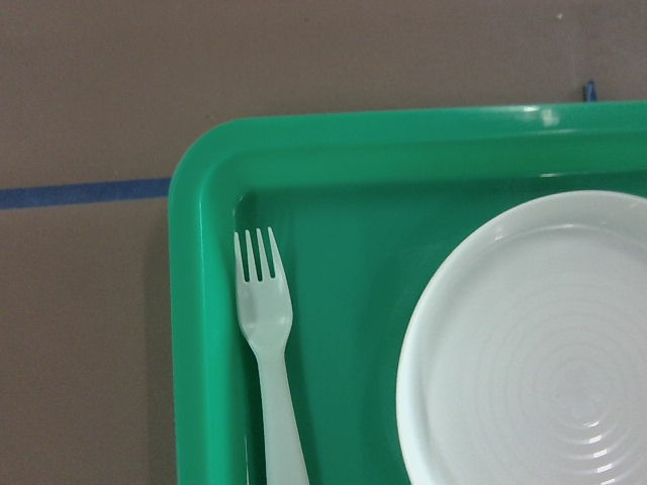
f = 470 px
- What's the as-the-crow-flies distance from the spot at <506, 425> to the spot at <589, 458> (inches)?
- 1.8 inches.
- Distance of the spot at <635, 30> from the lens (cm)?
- 27.8 centimeters.
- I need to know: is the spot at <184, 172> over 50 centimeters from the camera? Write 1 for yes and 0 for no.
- 0
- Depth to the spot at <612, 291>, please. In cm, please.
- 24.5 centimeters.
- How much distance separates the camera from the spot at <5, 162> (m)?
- 0.259 meters.
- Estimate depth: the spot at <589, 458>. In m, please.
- 0.235 meters.
